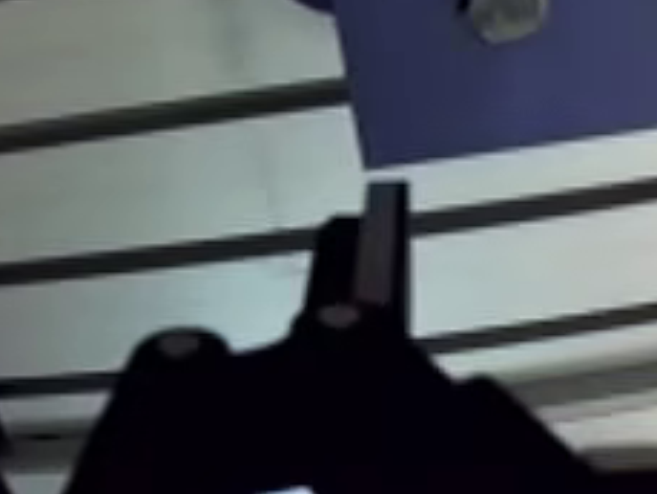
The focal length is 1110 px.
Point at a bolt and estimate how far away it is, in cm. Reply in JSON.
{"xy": [503, 10], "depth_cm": 23.7}
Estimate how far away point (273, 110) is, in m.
0.329
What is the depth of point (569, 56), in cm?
24.5
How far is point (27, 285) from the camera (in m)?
0.353
